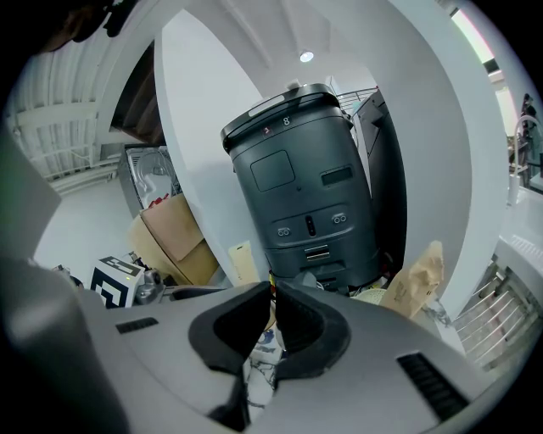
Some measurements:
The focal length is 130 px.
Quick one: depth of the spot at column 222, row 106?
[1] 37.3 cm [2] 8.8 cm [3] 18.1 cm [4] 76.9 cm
4
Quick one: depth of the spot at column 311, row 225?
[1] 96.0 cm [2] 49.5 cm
2
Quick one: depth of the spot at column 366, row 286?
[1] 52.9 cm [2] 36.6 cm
1
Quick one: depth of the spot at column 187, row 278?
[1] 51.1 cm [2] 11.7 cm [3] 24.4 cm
1
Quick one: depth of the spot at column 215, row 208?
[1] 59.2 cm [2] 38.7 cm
1
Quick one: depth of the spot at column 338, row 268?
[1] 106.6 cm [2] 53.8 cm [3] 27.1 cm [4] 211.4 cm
2
